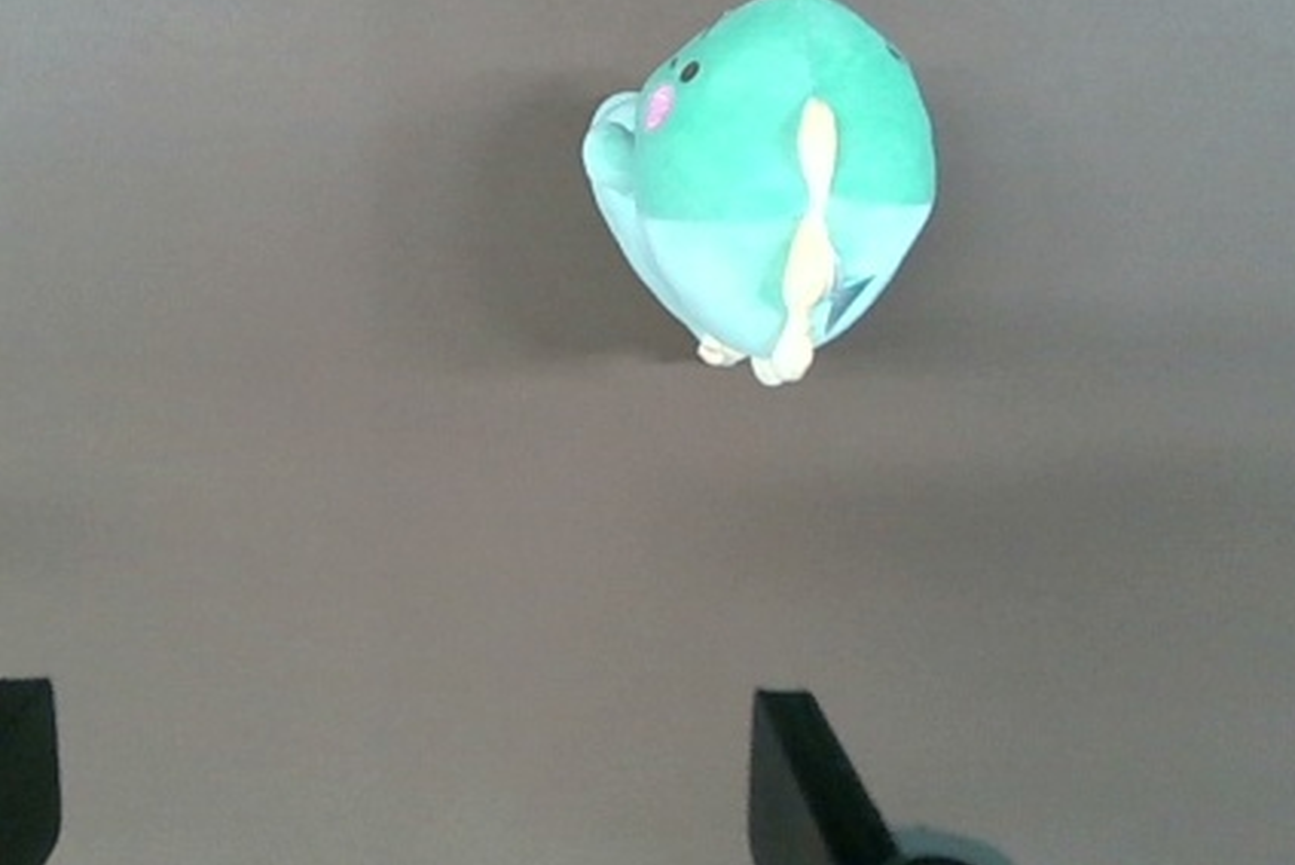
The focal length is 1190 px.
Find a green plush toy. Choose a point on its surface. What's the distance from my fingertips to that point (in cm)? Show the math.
Where the fingertips would meet: at (415, 716), depth ≈ 16.4 cm
Green plush toy: at (762, 181), depth ≈ 37.9 cm
Ahead = object depth - fingertip depth = 37.9 - 16.4 = 21.5 cm
Right of the fingertips ≈ 9.7 cm
Down from the fingertips ≈ -9.3 cm
Total distance = √(ahead² + right² + down²) = √(21.5² + 9.7² + (-9.3)²) = 25.4 cm
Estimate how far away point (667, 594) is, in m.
0.587
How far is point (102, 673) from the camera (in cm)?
60.5
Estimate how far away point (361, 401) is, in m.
0.578
